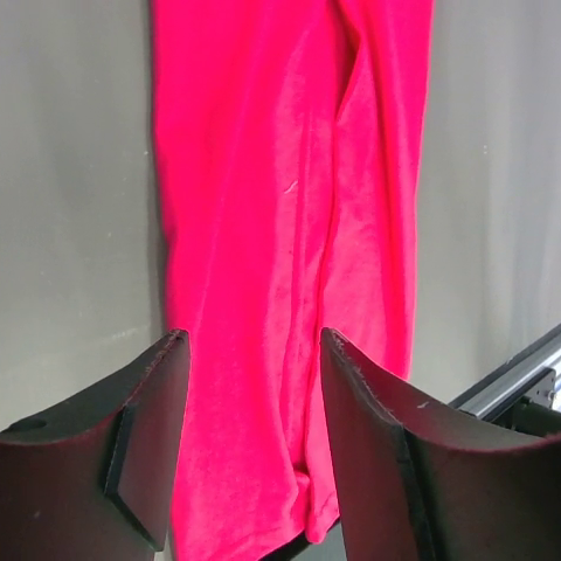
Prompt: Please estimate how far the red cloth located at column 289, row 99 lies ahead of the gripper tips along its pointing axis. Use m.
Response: 0.156

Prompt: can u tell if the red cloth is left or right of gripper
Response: right

